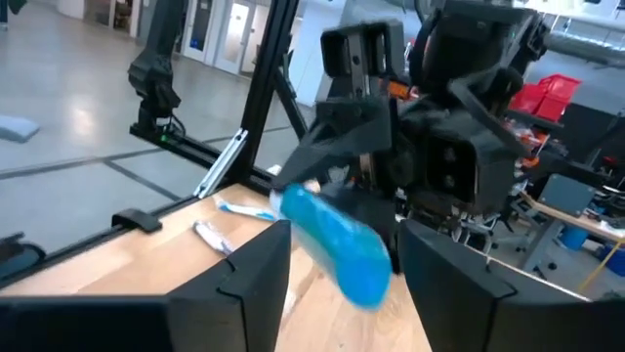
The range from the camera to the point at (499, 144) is 0.6 feet.
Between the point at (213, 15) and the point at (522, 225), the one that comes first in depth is the point at (522, 225).
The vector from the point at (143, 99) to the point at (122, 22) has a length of 17.8 feet.
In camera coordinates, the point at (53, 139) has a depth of 7.7 feet.
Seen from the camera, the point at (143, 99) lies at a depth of 2.2 feet.
